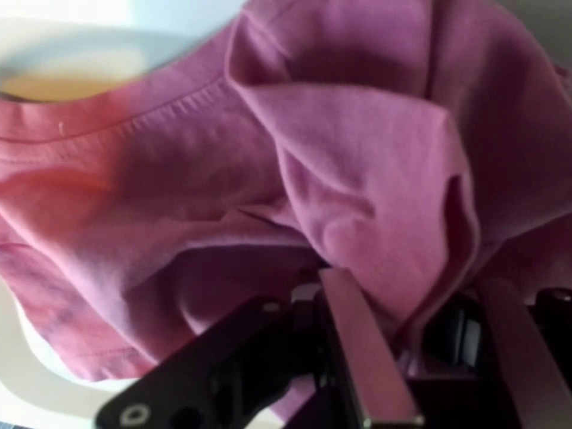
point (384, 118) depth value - 11 centimetres
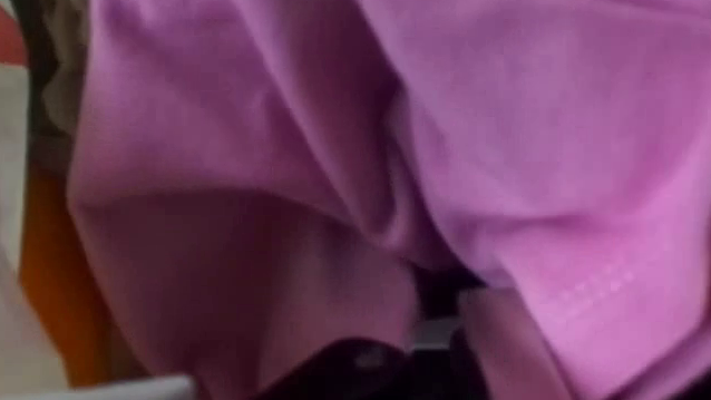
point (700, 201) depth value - 10 centimetres
